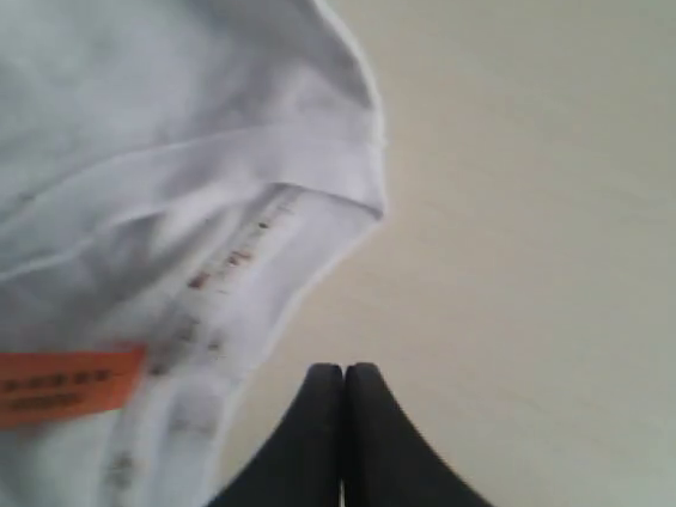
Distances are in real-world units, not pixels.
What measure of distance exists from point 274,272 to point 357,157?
0.134 ft

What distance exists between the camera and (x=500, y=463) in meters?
0.17

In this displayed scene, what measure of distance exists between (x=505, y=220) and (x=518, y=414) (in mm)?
56

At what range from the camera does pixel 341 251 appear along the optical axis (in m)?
0.17

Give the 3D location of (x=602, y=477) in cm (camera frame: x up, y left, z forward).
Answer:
(-6.2, -7.3, 16.6)

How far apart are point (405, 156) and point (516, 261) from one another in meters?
0.04

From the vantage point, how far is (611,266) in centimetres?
17.8

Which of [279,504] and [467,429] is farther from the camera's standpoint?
[467,429]

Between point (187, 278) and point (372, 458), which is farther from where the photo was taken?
point (187, 278)

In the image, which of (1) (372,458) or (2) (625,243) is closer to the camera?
(1) (372,458)

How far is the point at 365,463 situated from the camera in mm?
81

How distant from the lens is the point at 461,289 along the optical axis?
0.17 metres

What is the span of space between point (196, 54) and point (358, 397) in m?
0.10

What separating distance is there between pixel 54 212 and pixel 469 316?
4.68 inches

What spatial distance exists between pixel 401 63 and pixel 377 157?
0.103ft

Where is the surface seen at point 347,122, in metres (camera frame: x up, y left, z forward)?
(0.038, -0.003, 0.172)

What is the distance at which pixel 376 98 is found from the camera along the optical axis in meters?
0.18

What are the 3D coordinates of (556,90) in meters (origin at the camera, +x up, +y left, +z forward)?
(0.052, -0.069, 0.186)

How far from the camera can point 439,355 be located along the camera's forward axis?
0.17m

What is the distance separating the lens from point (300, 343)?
163 millimetres

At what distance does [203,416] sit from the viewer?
0.16 m
